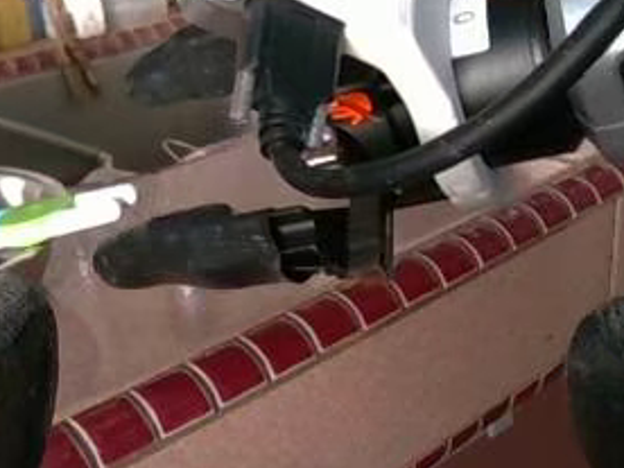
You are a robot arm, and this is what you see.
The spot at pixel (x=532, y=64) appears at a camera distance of 210 millimetres.
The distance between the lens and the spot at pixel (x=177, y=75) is 280 millimetres.
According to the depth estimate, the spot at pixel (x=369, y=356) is 290 millimetres from the camera.
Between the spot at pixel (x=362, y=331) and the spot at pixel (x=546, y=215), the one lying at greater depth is the spot at pixel (x=546, y=215).
